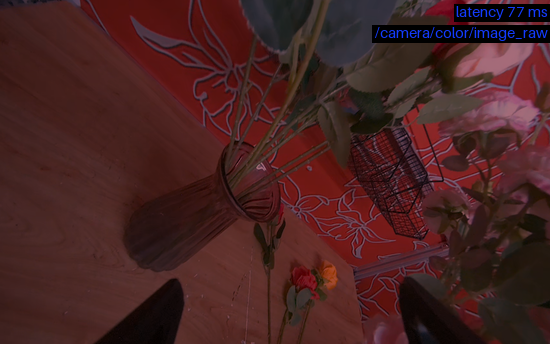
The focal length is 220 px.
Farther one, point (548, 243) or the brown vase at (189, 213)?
The brown vase at (189, 213).

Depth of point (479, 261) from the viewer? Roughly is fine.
18 cm.

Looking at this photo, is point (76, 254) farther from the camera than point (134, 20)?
No.

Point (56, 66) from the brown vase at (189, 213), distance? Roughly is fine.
31 cm.

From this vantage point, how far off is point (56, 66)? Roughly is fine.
35 cm.

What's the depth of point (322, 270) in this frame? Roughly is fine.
66 cm.

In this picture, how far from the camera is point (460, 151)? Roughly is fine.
24 cm.

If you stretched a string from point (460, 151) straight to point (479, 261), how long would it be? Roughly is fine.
12 cm.

